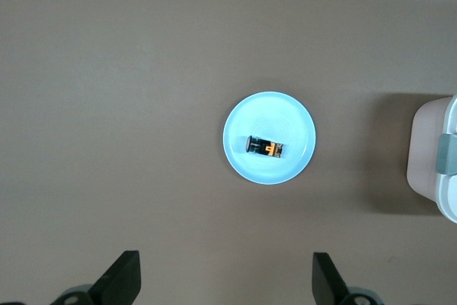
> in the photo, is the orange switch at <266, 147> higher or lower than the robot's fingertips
higher
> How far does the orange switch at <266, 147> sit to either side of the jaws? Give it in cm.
right: 5.2 cm
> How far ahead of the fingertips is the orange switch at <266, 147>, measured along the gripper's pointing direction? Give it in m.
roughly 0.408 m
